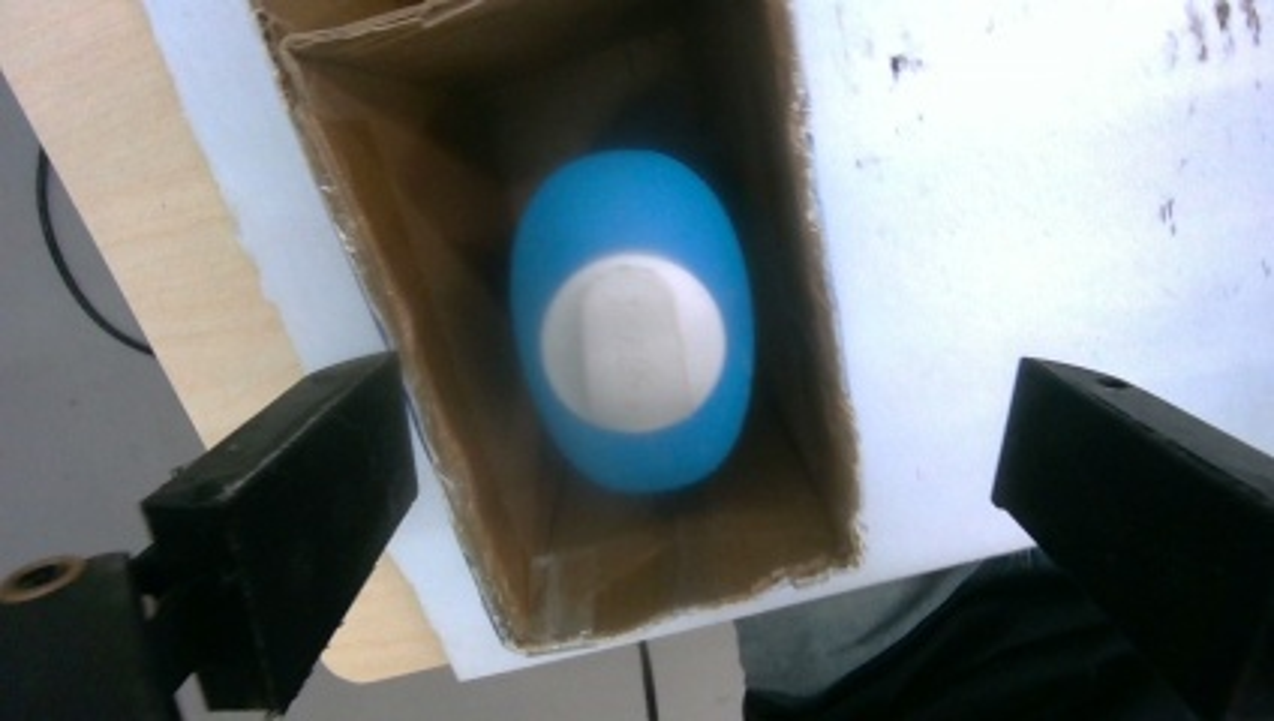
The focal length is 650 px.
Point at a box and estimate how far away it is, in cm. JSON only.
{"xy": [578, 557], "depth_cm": 19.1}
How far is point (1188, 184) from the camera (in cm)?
29.1
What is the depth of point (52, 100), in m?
0.30
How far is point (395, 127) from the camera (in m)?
0.17
